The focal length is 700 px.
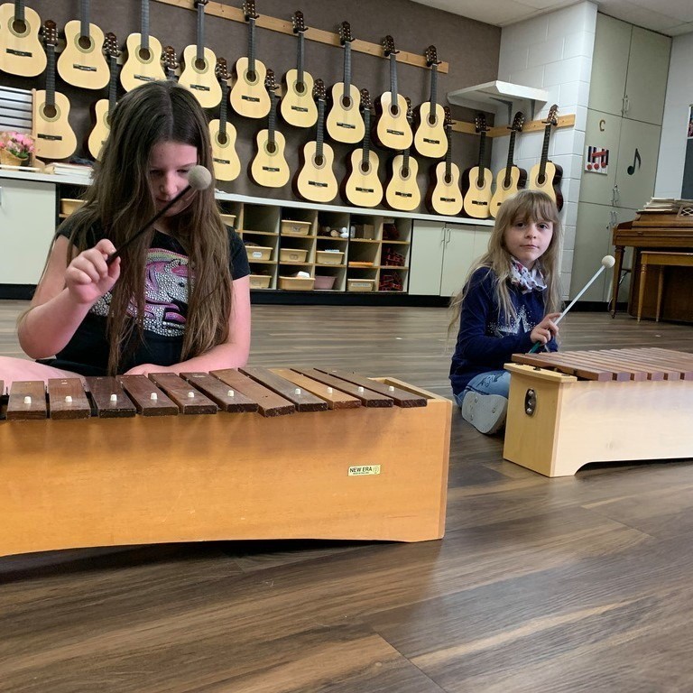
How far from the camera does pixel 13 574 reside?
1.17 meters

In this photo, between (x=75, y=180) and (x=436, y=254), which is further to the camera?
(x=436, y=254)

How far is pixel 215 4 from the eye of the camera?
19.0 ft

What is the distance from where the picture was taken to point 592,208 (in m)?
7.13

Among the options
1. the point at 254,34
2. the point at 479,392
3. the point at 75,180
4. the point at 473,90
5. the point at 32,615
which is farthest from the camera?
the point at 473,90

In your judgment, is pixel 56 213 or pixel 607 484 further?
pixel 56 213

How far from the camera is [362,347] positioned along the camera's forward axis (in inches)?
143

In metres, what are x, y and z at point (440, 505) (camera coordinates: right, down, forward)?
(0.19, 0.32, 1.39)

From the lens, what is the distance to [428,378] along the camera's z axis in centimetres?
297

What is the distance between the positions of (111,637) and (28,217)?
172 inches

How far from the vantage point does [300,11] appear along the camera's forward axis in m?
6.13

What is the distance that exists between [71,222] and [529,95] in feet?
20.3

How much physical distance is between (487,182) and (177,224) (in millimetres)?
5951

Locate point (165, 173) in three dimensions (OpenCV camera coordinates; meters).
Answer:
(-0.38, -0.36, 1.45)

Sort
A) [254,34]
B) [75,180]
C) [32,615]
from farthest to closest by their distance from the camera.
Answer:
[254,34], [75,180], [32,615]

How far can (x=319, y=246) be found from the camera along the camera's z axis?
6.36 meters

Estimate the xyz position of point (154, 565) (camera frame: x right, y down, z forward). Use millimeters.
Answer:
(-338, 385, 1230)

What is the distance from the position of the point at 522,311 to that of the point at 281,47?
4676 millimetres

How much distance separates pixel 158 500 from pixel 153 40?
5.09m

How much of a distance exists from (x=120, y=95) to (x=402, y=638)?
542cm

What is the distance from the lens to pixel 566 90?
267 inches

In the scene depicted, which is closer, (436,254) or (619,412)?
(619,412)

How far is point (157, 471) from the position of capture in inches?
45.9
